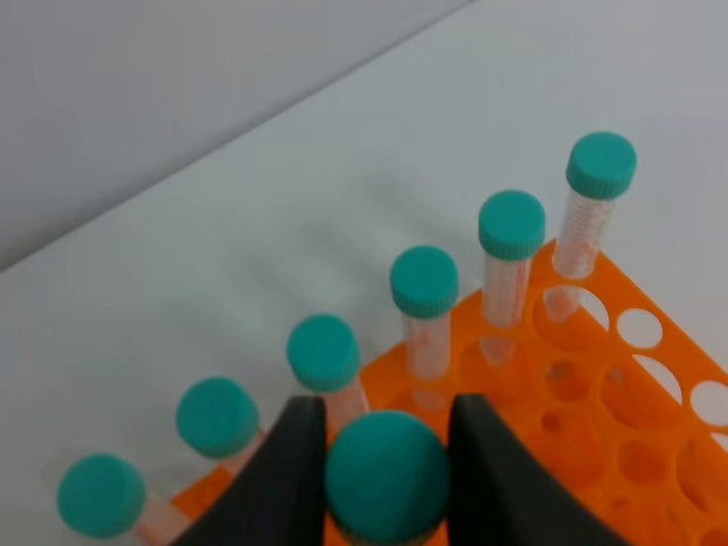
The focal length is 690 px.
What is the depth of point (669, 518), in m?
0.222
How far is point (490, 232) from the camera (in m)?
0.205
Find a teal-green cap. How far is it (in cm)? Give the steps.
Pixel: (386, 477)
Opposite edges: (324, 477), (448, 477)
Size in pixels = 448 - 324 = 124 px
Actual size ≈ 1.9 cm
Distance from the camera = focal length × actual size / size in pixels = 690 × 1.9 / 124 = 10.6 cm
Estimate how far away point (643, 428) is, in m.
0.240
